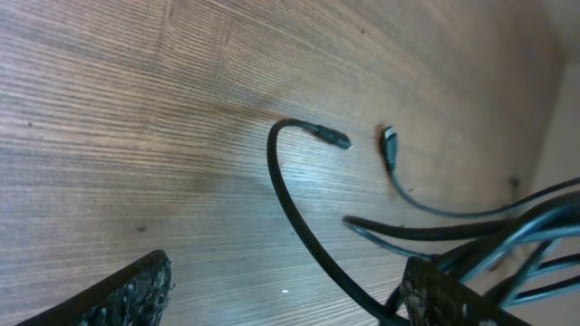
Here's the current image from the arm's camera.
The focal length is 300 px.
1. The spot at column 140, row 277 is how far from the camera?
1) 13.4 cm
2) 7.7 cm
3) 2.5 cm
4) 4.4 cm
2
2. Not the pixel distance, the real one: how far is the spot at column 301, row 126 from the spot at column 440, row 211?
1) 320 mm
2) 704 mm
1
